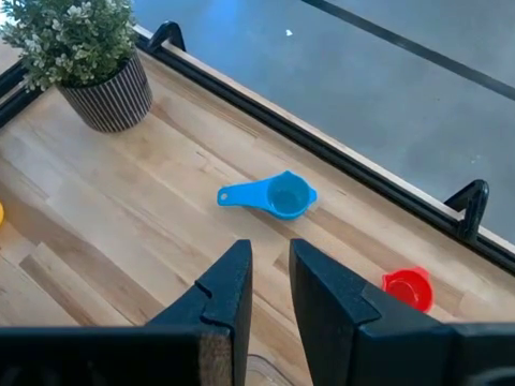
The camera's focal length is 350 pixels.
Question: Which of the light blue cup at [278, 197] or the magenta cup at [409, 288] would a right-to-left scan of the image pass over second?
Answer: the light blue cup

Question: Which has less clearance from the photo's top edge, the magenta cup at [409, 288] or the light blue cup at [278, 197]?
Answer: the light blue cup

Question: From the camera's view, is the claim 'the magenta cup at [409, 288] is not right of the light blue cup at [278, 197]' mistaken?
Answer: yes

